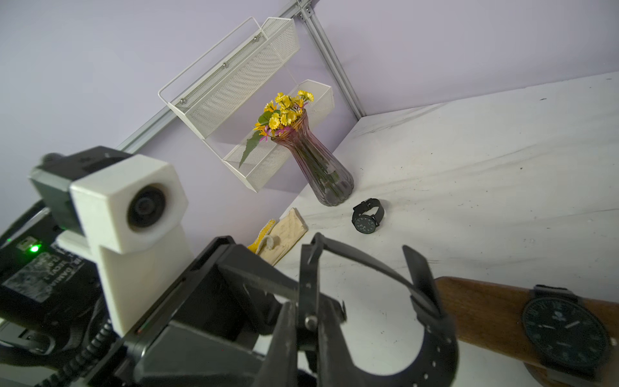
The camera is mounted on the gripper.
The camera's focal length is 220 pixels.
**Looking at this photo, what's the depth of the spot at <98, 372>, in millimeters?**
Looks like 96 millimeters.

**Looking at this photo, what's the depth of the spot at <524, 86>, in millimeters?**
Looks like 440 millimeters.

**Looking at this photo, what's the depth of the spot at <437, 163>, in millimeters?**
Looks like 432 millimeters.

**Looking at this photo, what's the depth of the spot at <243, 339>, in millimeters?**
Looks like 147 millimeters.

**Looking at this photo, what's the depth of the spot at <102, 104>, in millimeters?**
Looks like 465 millimeters.

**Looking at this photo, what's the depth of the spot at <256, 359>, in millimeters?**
Looks like 91 millimeters.

